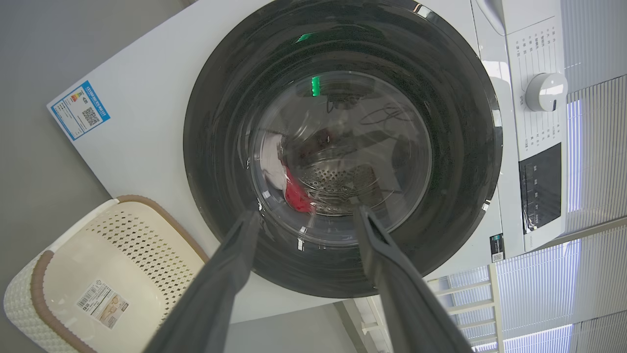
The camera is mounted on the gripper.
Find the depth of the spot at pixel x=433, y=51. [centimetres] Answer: 28.5
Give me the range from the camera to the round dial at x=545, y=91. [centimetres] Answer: 31.5
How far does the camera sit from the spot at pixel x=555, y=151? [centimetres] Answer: 36.1
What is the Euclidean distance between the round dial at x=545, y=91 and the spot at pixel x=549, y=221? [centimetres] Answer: 24.2
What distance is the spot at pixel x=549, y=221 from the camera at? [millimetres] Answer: 408
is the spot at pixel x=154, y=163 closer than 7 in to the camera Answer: nope
